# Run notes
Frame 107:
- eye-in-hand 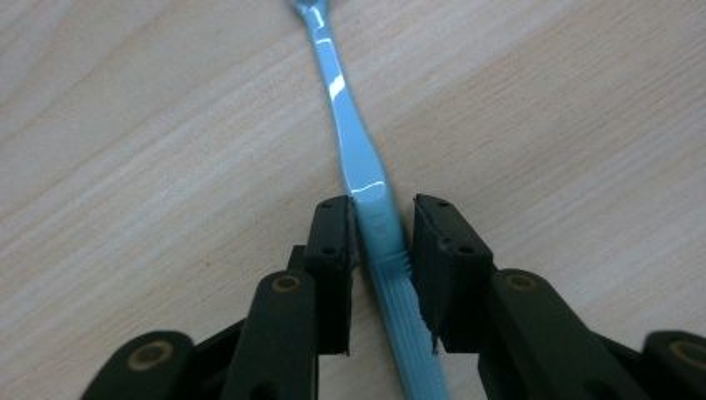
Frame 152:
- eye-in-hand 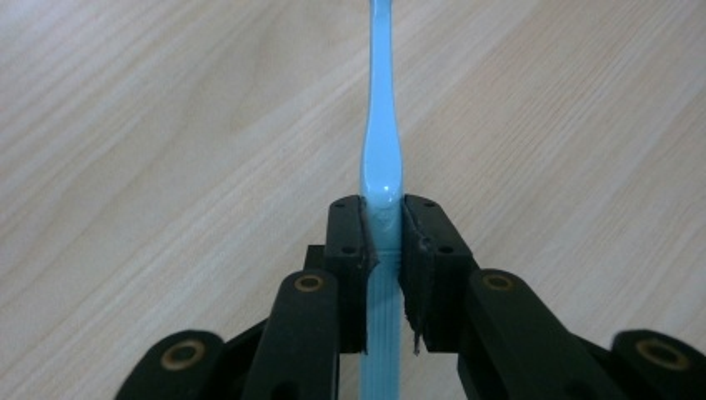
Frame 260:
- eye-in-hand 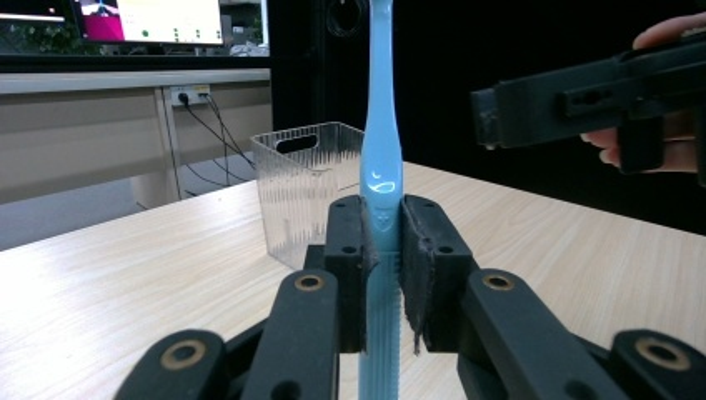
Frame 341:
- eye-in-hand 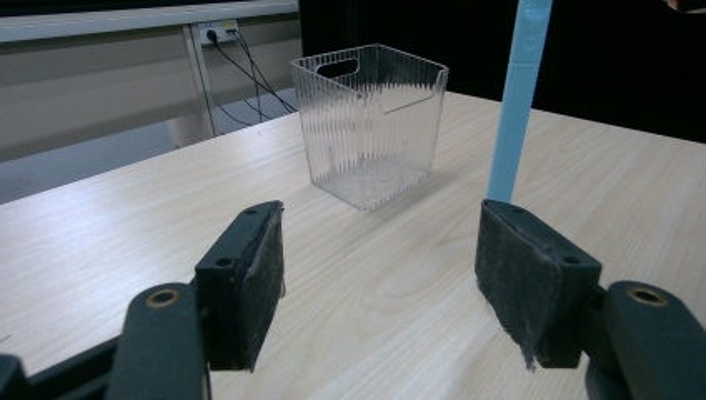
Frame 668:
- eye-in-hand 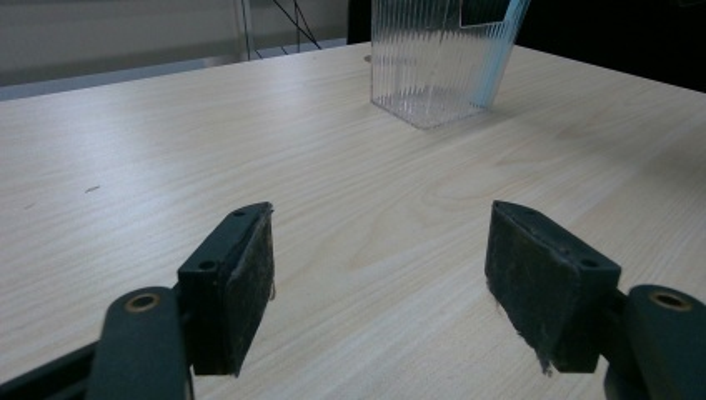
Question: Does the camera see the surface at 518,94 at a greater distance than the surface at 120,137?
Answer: yes

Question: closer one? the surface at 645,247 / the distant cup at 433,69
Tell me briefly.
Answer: The surface at 645,247, by the look of it.

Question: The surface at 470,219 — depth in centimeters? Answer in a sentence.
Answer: That's 23 cm.

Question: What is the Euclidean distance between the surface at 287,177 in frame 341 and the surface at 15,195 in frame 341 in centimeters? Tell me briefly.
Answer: approx 198 cm

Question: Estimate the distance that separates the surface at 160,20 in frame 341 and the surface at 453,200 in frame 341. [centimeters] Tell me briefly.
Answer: About 145 cm.

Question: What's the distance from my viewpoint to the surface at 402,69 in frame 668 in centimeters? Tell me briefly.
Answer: Maybe 31 cm.

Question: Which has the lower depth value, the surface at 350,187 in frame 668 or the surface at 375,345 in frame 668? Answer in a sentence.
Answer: The surface at 375,345 in frame 668 is nearer the lens.

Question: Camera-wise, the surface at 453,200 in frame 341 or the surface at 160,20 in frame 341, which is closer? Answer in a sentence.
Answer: The surface at 453,200 in frame 341 is closer.

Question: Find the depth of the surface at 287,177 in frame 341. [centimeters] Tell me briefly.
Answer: Roughly 37 cm.

